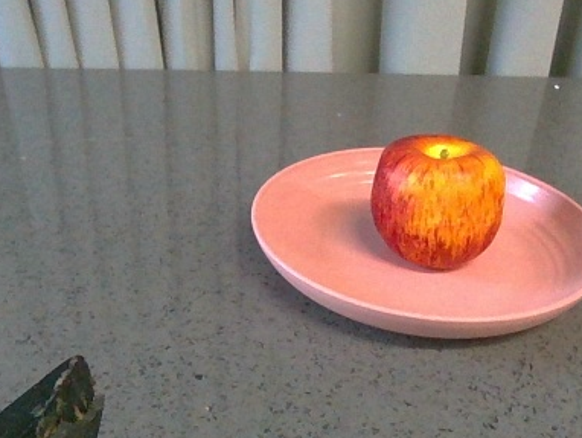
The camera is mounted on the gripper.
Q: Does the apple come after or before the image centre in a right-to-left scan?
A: before
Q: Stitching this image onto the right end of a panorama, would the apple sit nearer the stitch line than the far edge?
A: no
